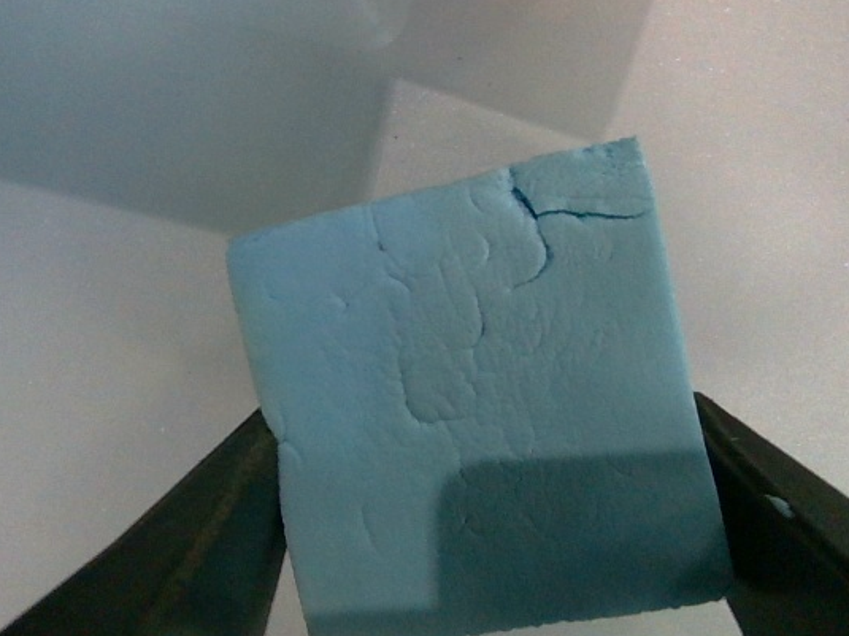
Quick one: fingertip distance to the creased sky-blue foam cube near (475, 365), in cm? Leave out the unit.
1.6
